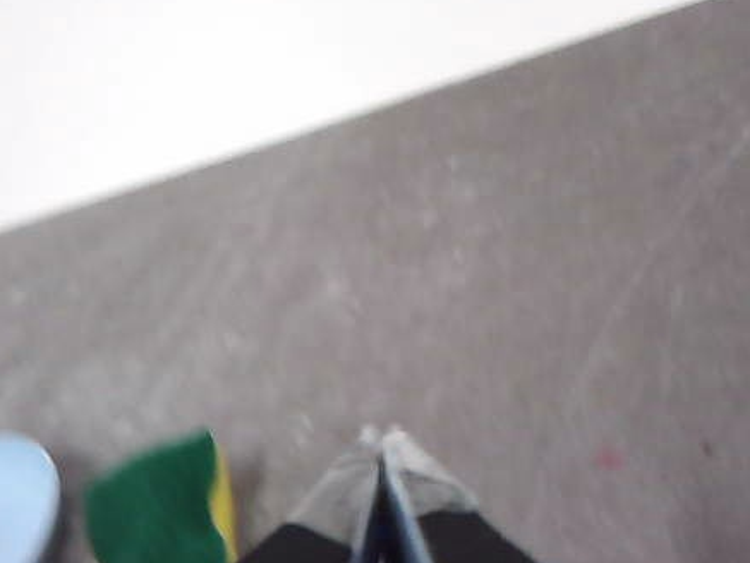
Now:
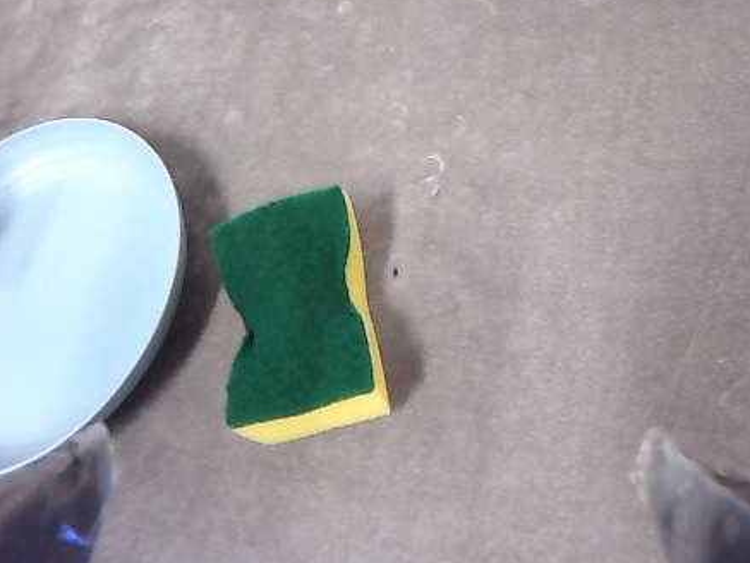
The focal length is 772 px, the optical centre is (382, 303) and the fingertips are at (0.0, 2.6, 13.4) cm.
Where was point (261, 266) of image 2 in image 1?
[127, 506]
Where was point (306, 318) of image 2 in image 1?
[165, 539]
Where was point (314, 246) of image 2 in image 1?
[181, 478]
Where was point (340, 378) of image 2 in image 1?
out of view
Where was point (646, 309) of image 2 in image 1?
[491, 493]
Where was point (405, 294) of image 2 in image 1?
[269, 524]
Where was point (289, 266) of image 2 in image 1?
[154, 500]
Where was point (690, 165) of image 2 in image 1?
[512, 386]
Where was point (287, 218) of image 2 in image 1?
[158, 462]
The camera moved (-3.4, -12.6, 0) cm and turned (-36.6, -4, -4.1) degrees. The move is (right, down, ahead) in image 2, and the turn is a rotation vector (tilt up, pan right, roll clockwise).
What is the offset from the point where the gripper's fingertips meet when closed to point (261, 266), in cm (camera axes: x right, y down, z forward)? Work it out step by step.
Same point in image 1: (127, 506)
Lens distortion: small
Corrected for the turn = (127, 506) rotated by (36.6, 4, 4.1) degrees = (181, -24)
Disparity in y = -24 - 266 = -290 px
Pixels from centre = -24 - 303 = -327 px
Depth = (focal length * move down - pixels from centre * move ahead) / disparity = (772 * (-12.6) - (-327) * 0) / (-290) = (-9727.2 - 0) / (-290) = -9727.2 / (-290) = 33.5 cm
Right of the camera = (x - centre x) * depth / focal length = (261 - 382) * 33.5 / 772 = -5.3 cm
Down from the camera = (y - centre y) * depth / focal length = (266 - 303) * 33.5 / 772 = -1.6 cm
From the fingertips = (right, down, depth) - fingertips = (-5.3, -1.6, 33.5) - (0.0, 2.6, 13.4) = (-5.3, -4.2, 20.1) cm
Between the fingers? no
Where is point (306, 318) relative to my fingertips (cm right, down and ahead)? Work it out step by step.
Same point in image 1: (165, 539)
Lens distortion: small
Corrected for the turn = (165, 539) rotated by (36.6, 4, 4.1) degrees = (222, 14)
Disparity in y = 14 - 318 = -304 px
Pixels from centre = 14 - 303 = -289 px
Depth = (focal length * move down - pixels from centre * move ahead) / disparity = (772 * (-12.6) - (-289) * 0) / (-304) = (-9727.2 - 0) / (-304) = -9727.2 / (-304) = 32.0 cm
Right of the camera = (x - centre x) * depth / focal length = (306 - 382) * 32.0 / 772 = -3.2 cm
Down from the camera = (y - centre y) * depth / focal length = (318 - 303) * 32.0 / 772 = 0.6 cm
From the fingertips = (right, down, depth) - fingertips = (-3.2, 0.6, 32.0) - (0.0, 2.6, 13.4) = (-3.2, -2.0, 18.6) cm
Between the fingers? no
